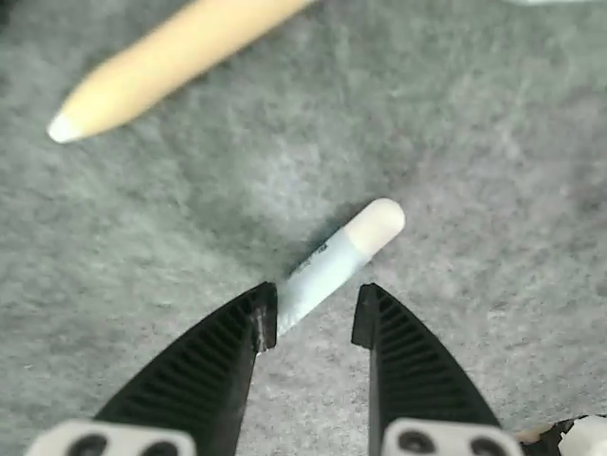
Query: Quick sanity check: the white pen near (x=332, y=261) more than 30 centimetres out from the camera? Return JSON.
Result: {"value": false}
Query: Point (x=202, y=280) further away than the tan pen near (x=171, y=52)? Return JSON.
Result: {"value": true}
